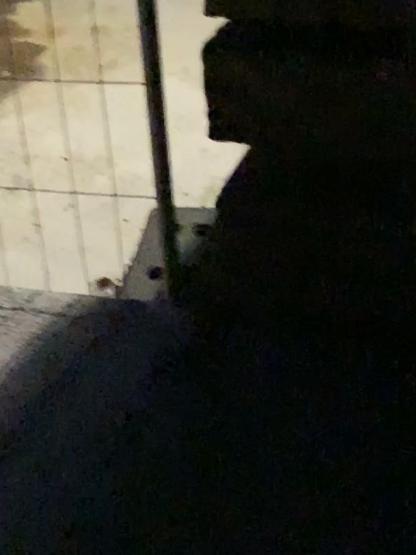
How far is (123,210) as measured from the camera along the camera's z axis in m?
3.46

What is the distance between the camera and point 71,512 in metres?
1.95

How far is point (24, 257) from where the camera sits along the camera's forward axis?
319cm

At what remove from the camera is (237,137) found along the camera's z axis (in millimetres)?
2216

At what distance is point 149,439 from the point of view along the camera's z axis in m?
2.09

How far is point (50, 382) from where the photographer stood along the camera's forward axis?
7.36 feet
